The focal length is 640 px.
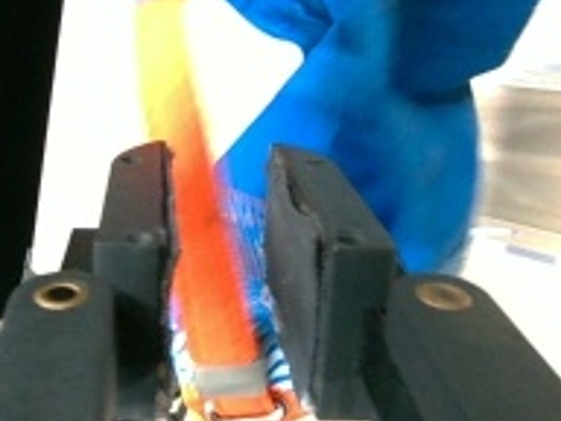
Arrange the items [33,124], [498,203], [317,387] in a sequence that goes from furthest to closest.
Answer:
1. [33,124]
2. [498,203]
3. [317,387]

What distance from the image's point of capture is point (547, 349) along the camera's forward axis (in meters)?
0.300

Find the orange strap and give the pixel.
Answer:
(182, 97)

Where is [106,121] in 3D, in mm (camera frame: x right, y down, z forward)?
(-146, -75, 518)

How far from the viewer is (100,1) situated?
0.523 metres

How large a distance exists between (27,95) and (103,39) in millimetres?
764

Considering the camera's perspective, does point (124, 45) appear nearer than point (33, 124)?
Yes

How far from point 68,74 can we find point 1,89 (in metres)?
0.690

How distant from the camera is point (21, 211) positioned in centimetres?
125.6

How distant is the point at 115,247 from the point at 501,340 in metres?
0.041

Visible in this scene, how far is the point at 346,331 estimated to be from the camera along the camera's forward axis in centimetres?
8.0

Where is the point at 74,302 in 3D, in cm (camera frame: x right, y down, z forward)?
(-2.3, 1.0, 6.9)

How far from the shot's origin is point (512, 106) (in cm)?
30.5

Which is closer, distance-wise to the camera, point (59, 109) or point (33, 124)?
point (59, 109)

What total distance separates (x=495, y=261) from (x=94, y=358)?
0.908 ft

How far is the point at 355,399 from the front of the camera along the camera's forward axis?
3.30 inches

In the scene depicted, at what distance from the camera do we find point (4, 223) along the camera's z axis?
1.233m

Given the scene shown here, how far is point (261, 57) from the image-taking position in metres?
0.402
